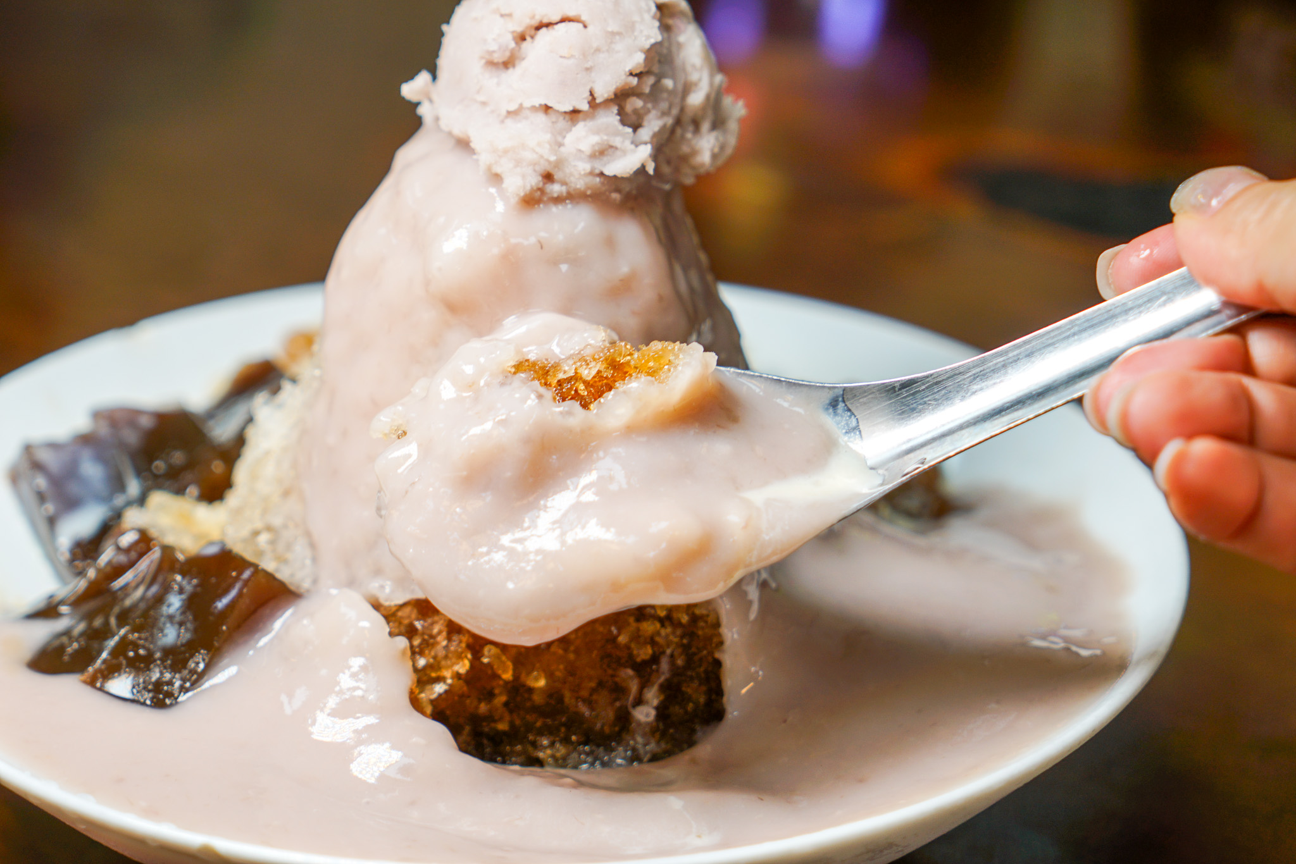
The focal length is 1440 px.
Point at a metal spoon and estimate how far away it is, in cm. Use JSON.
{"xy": [996, 381], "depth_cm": 17.9}
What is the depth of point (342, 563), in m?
0.207
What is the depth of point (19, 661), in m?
0.193
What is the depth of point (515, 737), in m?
0.193
